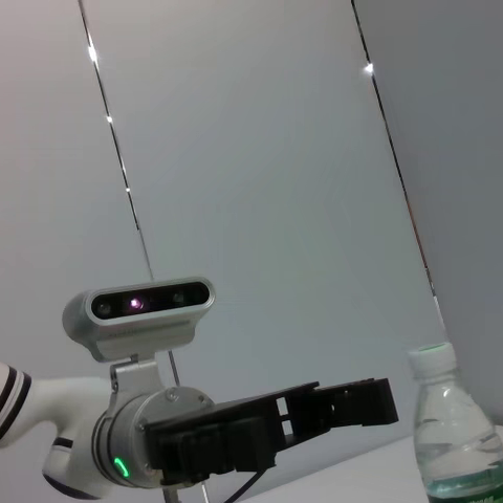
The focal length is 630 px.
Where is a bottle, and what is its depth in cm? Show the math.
Pixel: (457, 434)
Edge pixels: (413, 438), (489, 420)
Size in pixels = √((489 - 413)² + (438 - 420)²) = 78 px
True size ≈ 5.4 cm
Depth = focal length × true size / size in pixels = 630 × 5.4 / 78 = 43.6 cm
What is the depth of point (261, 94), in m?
0.930
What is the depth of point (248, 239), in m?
0.895
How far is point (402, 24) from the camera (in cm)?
88.4
